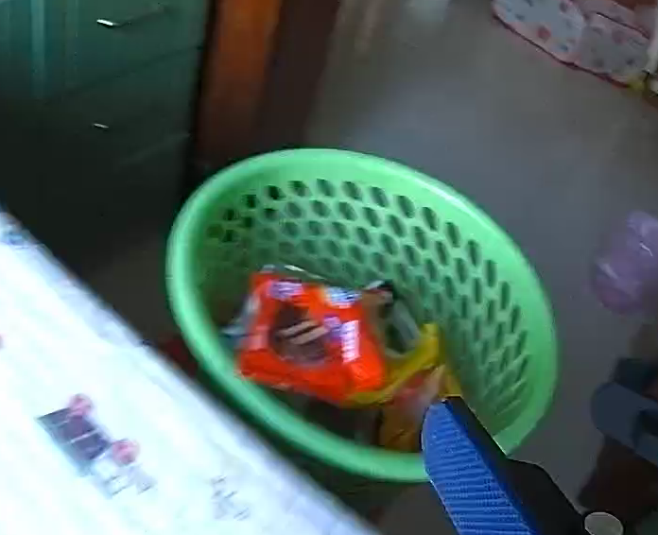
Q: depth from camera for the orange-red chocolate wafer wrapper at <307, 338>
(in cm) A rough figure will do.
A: 33 cm.
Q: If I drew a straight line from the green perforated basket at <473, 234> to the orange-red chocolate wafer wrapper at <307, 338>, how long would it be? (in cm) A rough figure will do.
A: 20 cm.
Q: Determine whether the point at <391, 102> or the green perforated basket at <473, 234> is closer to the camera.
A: The green perforated basket at <473, 234>.
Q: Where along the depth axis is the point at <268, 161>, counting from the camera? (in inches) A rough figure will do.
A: 17 in.
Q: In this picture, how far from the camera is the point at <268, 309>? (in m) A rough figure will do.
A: 0.34 m.
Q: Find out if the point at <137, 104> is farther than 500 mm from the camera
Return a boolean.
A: True
